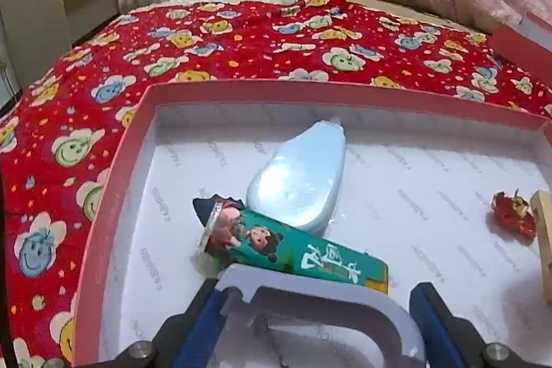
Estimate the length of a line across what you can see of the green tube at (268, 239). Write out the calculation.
Actual size ≈ 8.0 cm
Opposite edges: (202, 223), (387, 268)
Size in pixels = √((387 − 202)² + (268 − 223)²) = 190 px
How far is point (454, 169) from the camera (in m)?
0.19
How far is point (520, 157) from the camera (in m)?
0.21
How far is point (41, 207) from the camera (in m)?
0.14
